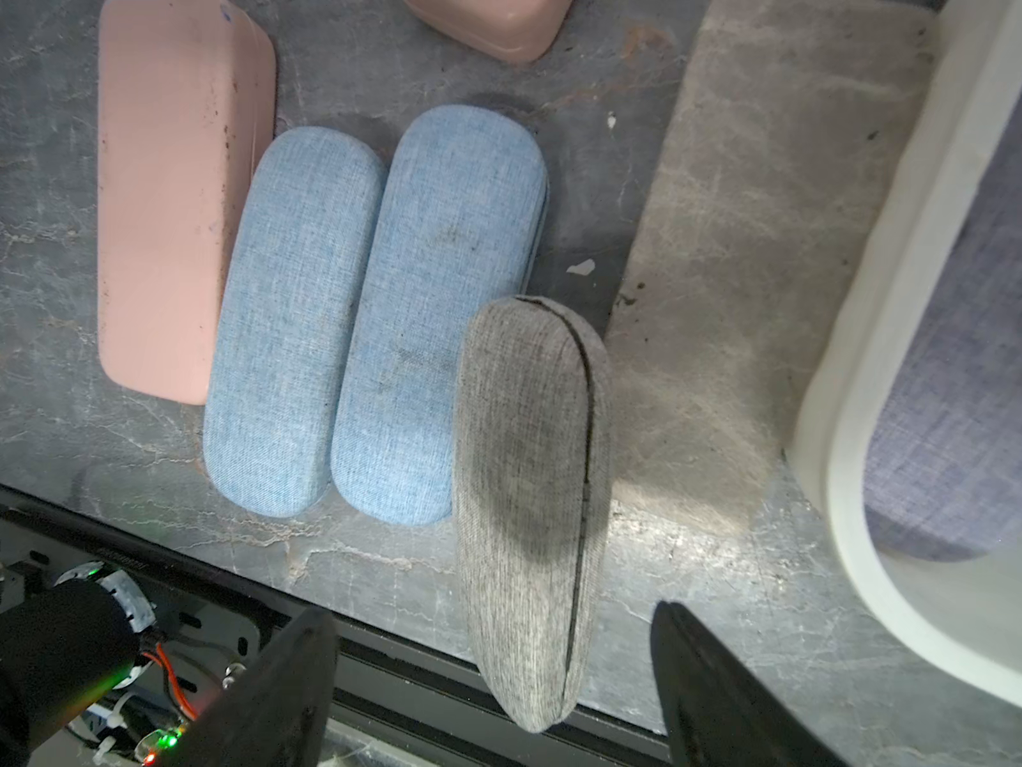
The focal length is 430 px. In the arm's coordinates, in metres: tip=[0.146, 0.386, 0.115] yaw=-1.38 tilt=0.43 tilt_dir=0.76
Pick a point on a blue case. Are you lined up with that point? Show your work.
Blue case: at (465, 195)
Going straight down, the gripper lands at: (524, 550)
Gap right in the picture: about -0.028 m
Gap up in the picture: about 0.106 m
Picture right, in the arm's axes = (cos(yaw), sin(yaw)) = (cos(-1.38), sin(-1.38)) = (0.190, -0.982)
Picture up, in the arm's axes = (-sin(yaw), cos(yaw)) = (0.982, 0.190)
Move = gap right * picture right + gap up * picture up = -0.028 * (0.190, -0.982) + 0.106 * (0.982, 0.190) = (0.099, 0.048) m
Goal = tip + move = (0.146, 0.386) + (0.099, 0.048) = (0.245, 0.434) m
Distance to move = sqrt(0.099^2 + 0.048^2) = 0.110 m
Lined up (within 0.02 m)? 0.110 >= 0.02, so no
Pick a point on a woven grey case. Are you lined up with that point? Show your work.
Woven grey case: at (533, 472)
Going straight down, the gripper lands at: (524, 550)
Gap right in the picture: about 0.003 m
Gap up in the picture: about 0.024 m
Picture right, in the arm's axes = (cos(yaw), sin(yaw)) = (cos(-1.38), sin(-1.38)) = (0.190, -0.982)
Picture up, in the arm's axes = (-sin(yaw), cos(yaw)) = (0.982, 0.190)
Move = gap right * picture right + gap up * picture up = 0.003 * (0.190, -0.982) + 0.024 * (0.982, 0.190) = (0.024, 0.002) m
Goal = tip + move = (0.146, 0.386) + (0.024, 0.002) = (0.170, 0.388) m
Distance to move = sqrt(0.024^2 + 0.002^2) = 0.024 m
Lined up (within 0.02 m)? 0.024 >= 0.02, so no
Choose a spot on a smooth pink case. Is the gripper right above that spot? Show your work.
Smooth pink case: at (184, 54)
Going straight down, the gripper lands at: (524, 550)
Gap right in the picture: about -0.150 m
Gap up in the picture: about 0.166 m
Picture right, in the arm's axes = (cos(yaw), sin(yaw)) = (cos(-1.38), sin(-1.38)) = (0.190, -0.982)
Picture up, in the arm's axes = (-sin(yaw), cos(yaw)) = (0.982, 0.190)
Move = gap right * picture right + gap up * picture up = -0.150 * (0.190, -0.982) + 0.166 * (0.982, 0.190) = (0.135, 0.179) m
Goal = tip + move = (0.146, 0.386) + (0.135, 0.179) = (0.281, 0.565) m
Distance to move = sqrt(0.135^2 + 0.179^2) = 0.224 m
Lined up (within 0.02 m)? 0.224 >= 0.02, so no
